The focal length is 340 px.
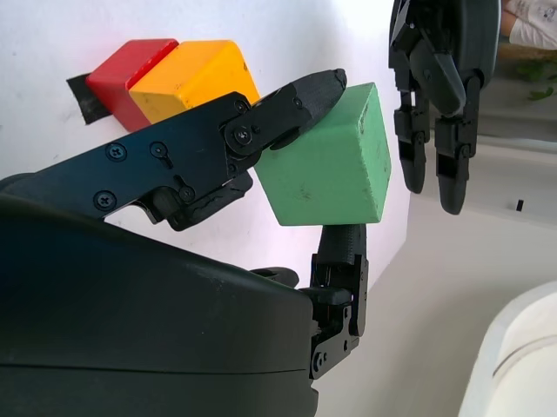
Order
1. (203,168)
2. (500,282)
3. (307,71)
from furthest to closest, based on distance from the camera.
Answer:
(500,282), (307,71), (203,168)

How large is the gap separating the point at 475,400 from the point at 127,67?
0.839 metres

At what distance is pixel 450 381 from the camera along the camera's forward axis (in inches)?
34.93

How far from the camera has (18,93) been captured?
0.190 m

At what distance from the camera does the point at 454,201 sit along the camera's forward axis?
10.00 inches

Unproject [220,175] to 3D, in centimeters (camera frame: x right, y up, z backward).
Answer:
(-1.6, 0.9, -8.7)

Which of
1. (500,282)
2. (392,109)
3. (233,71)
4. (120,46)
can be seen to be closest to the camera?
(233,71)

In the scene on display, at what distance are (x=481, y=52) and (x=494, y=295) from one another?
41.90 inches

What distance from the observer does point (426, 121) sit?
0.264m

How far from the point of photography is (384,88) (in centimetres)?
57.2

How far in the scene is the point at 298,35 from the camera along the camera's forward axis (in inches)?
14.38

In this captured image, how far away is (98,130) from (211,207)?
18.3 centimetres

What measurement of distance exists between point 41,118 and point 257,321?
203mm

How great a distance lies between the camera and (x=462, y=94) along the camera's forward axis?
0.594ft

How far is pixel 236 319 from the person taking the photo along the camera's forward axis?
7.2 centimetres

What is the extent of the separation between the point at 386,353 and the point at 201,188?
1.033 meters

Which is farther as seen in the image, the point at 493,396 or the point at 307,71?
the point at 493,396

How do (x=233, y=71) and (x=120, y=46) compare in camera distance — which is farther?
(x=120, y=46)

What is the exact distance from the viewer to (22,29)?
18.4 centimetres

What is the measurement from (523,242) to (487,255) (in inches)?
5.62

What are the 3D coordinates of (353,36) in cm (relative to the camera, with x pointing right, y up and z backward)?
(9.1, 23.2, -45.3)

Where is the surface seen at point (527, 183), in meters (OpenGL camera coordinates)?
(1.022, 0.110, -1.429)

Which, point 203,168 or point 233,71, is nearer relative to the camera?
point 203,168
